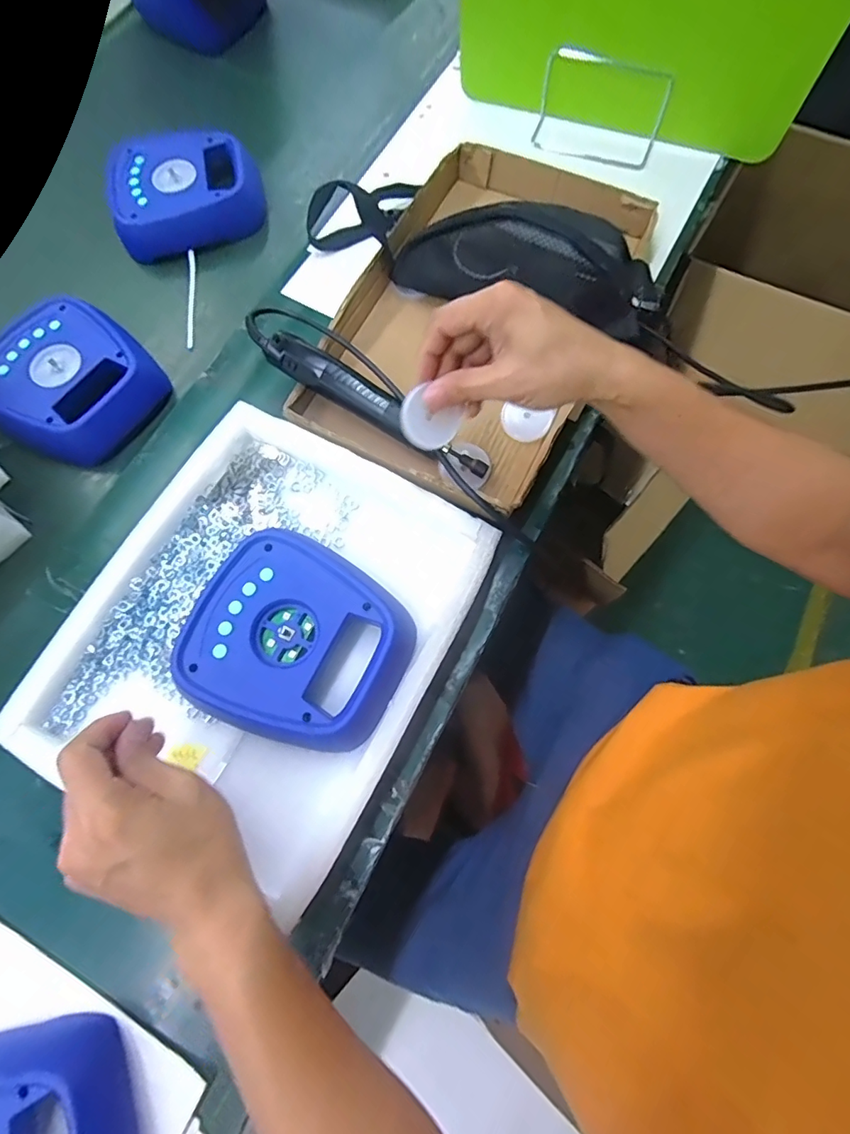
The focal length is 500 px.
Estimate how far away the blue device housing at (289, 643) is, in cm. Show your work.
Opposite edges: (197, 599), (390, 702)
Real size ~ 18.2 cm
Size in the image = sqrt((390 - 197)**2 + (702 - 599)**2) = 219 px
Depth = focal length * real size / size in the image = 500 * 18.2 / 219 = 41.6 cm
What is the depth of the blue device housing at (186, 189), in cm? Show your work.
Opposite edges: (107, 197), (266, 197)
Real size ~ 19.6 cm
Size in the image = 266 - 107 = 159 px
Depth = focal length * real size / size in the image = 500 * 19.6 / 159 = 61.6 cm
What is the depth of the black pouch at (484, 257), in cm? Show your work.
Opposite edges: (306, 212), (659, 293)
Real size ~ 38.9 cm
Size in the image = sqrt((659 - 306)**2 + (293 - 212)**2) = 362 px
Depth = focal length * real size / size in the image = 500 * 38.9 / 362 = 53.7 cm
